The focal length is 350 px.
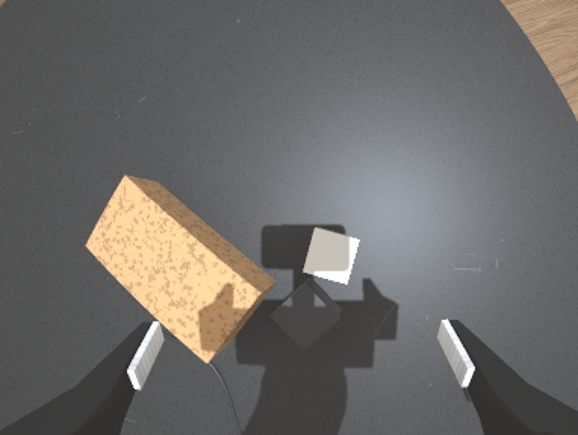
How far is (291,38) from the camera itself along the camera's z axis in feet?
0.982

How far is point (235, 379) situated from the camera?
0.299 m

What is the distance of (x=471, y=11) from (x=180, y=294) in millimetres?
363

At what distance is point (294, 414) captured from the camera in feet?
0.947

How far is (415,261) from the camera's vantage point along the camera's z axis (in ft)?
0.901

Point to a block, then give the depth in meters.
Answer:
(330, 255), 0.254 meters

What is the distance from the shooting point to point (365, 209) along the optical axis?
28.3cm

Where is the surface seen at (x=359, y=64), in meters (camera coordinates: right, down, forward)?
(0.061, -0.135, 0.287)

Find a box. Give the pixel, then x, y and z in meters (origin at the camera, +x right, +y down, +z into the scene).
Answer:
(177, 266), at (-0.083, 0.035, 0.253)

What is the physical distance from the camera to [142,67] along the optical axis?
0.327 meters

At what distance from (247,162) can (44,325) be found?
1.044 feet

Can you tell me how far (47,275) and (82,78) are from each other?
232mm

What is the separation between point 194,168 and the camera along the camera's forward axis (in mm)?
311

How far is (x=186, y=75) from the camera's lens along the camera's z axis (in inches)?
12.47

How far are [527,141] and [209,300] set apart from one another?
29.8 centimetres

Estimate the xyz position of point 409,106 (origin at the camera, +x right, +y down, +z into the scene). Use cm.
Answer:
(10.1, -9.5, 27.9)
